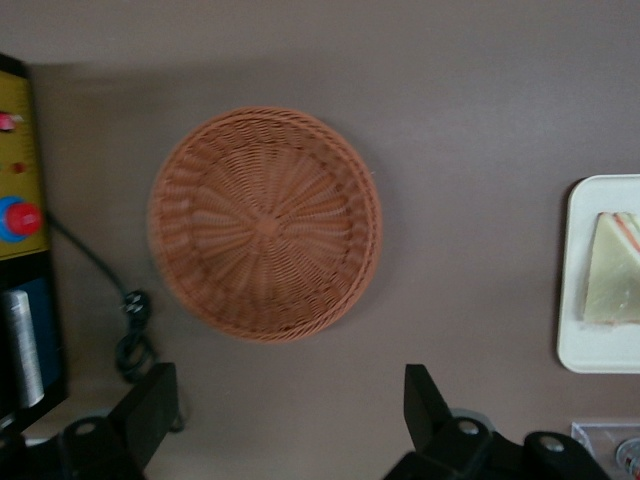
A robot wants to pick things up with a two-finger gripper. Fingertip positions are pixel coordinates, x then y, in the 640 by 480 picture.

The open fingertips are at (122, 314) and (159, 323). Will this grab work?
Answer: Yes

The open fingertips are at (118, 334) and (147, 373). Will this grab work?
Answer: Yes

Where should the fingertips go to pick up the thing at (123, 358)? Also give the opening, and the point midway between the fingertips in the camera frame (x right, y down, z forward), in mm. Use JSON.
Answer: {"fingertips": [[122, 320], [156, 329]], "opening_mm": 52, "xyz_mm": [-268, 117, 564]}

